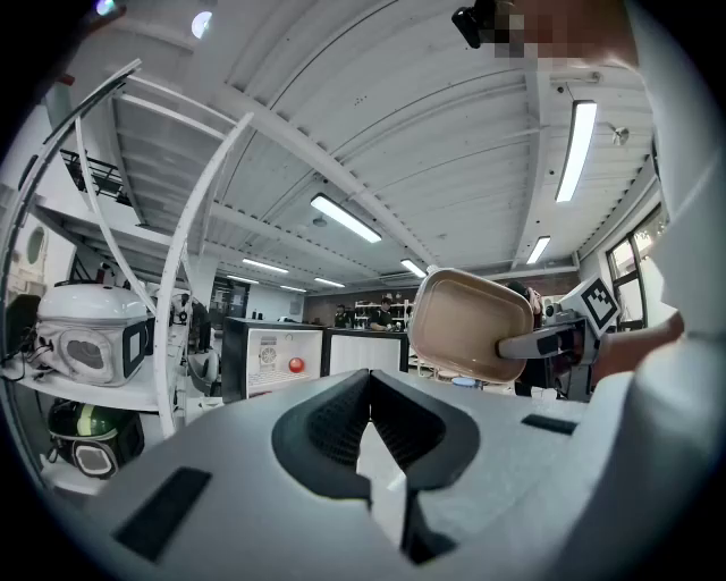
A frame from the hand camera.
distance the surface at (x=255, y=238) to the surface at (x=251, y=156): 227cm
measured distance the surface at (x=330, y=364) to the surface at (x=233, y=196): 281cm
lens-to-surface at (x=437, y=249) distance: 352cm
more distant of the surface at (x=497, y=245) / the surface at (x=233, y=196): the surface at (x=497, y=245)
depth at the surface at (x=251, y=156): 140cm
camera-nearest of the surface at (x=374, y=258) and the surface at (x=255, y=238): the surface at (x=255, y=238)
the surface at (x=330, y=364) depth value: 79cm
